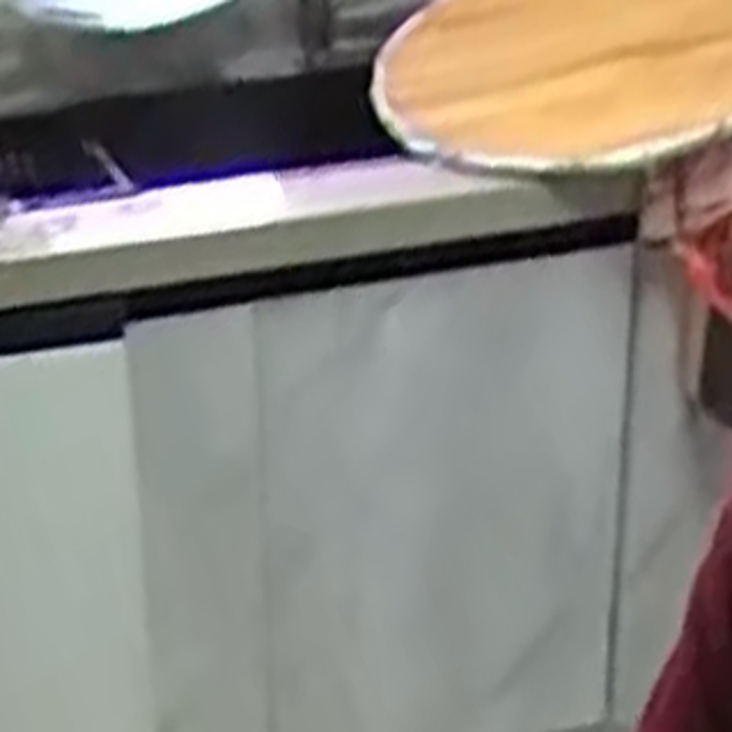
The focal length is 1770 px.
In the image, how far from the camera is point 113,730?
5.750 ft

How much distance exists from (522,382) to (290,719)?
44.0 centimetres

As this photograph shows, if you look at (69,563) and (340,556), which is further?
(340,556)

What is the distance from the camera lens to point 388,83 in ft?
6.136

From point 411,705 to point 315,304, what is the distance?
51.7 cm

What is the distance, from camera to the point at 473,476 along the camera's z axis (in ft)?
6.320

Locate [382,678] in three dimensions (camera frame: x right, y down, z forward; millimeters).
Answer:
(18, 345, 1949)

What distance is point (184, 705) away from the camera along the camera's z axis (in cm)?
180.3

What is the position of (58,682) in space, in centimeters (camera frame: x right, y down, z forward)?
(-29.6, 30.6, 168.1)

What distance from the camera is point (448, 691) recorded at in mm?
2003

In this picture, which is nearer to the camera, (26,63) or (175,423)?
(175,423)

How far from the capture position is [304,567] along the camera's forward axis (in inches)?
72.25

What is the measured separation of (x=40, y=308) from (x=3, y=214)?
0.189 meters

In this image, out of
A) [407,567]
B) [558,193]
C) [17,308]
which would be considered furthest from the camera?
[407,567]

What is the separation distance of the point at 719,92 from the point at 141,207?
0.585 m

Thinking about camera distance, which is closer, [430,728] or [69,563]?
[69,563]

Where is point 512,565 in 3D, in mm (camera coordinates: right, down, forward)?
(164, 224, 1993)

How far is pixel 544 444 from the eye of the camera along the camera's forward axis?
6.444ft

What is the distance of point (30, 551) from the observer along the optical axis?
5.223ft

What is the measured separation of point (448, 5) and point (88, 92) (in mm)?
424

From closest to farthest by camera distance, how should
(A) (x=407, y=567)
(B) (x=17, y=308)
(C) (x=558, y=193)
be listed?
1. (B) (x=17, y=308)
2. (C) (x=558, y=193)
3. (A) (x=407, y=567)

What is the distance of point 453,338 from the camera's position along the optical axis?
1842mm

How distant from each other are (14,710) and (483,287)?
2.086 feet
